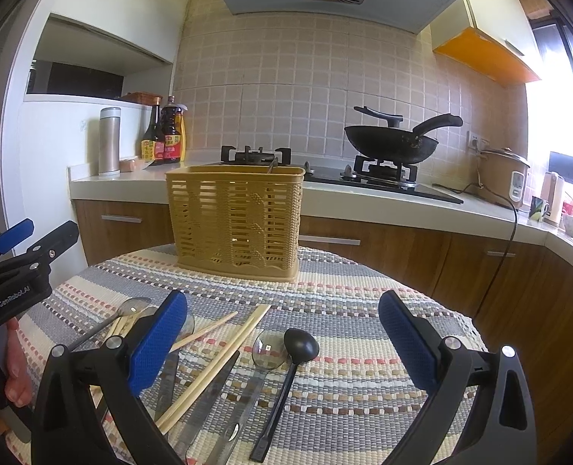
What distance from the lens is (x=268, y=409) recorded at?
14.4 centimetres

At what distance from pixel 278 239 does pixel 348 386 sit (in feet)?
0.63

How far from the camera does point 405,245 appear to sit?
44.2 cm

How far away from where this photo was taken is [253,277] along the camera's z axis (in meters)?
0.32

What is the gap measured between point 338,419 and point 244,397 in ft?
0.25

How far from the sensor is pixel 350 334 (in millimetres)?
225

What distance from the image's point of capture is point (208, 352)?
0.634 feet

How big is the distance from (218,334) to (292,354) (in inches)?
3.20

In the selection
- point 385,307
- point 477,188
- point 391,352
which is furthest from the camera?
point 477,188

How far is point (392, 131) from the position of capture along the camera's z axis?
1.733ft

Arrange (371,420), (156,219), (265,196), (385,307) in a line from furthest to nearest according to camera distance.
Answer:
(156,219) > (265,196) > (371,420) > (385,307)

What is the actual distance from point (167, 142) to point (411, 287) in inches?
37.79

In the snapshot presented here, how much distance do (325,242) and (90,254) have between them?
679 mm

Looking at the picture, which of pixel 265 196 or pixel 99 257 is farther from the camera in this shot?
pixel 99 257

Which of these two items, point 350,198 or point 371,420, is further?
point 350,198

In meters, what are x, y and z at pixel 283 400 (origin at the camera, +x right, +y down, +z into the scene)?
(-0.002, 0.136, 0.153)

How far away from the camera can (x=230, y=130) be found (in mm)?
934

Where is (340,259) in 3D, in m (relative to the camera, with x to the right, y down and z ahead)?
(0.088, 0.045, 0.375)

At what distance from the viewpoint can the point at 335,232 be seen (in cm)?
43.6

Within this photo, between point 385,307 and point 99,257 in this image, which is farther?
point 99,257

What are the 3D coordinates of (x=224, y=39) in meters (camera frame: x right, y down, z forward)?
(-0.287, -0.892, 0.774)

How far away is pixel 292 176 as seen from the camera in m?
0.26

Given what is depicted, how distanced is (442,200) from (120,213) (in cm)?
77.9
